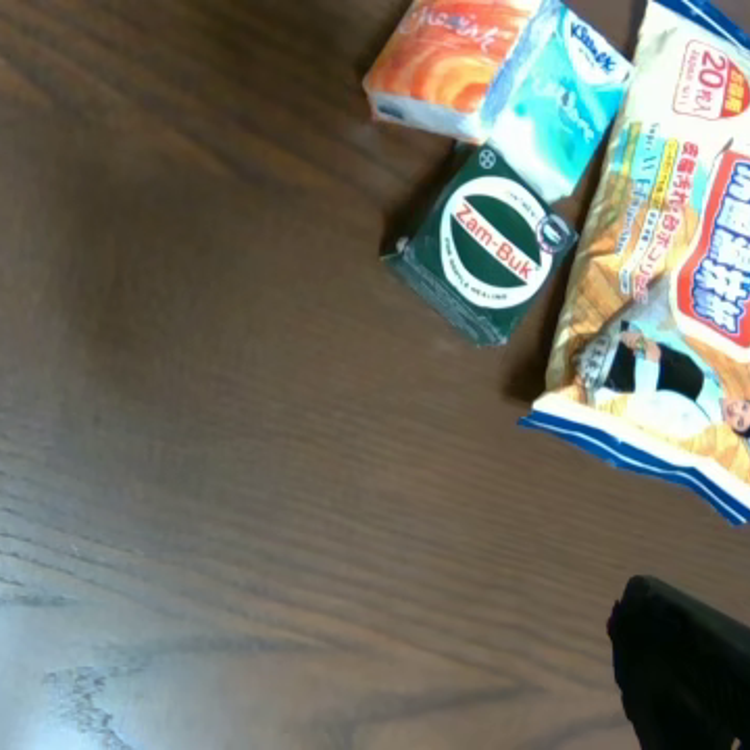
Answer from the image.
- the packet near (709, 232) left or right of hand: Right
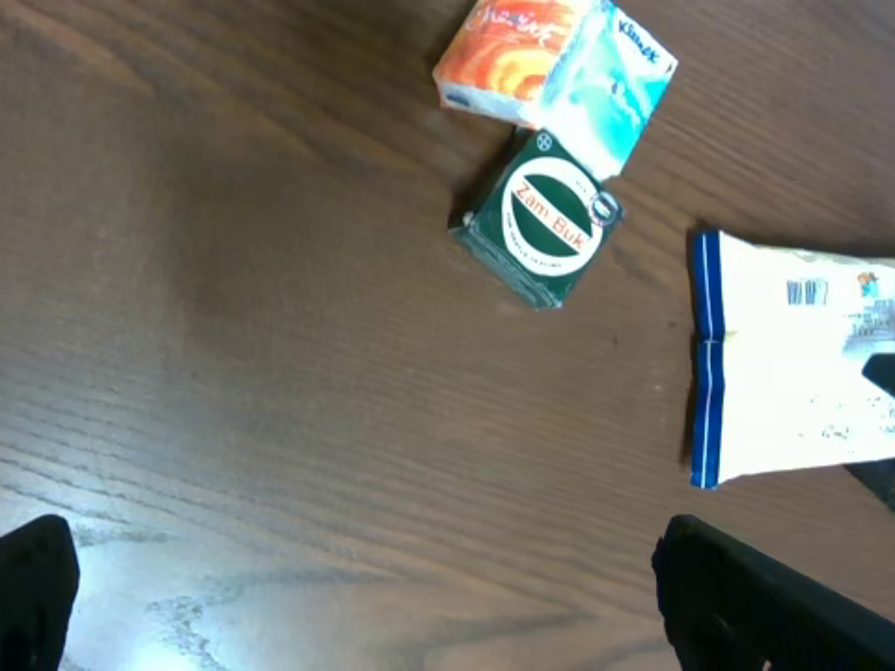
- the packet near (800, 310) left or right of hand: Right
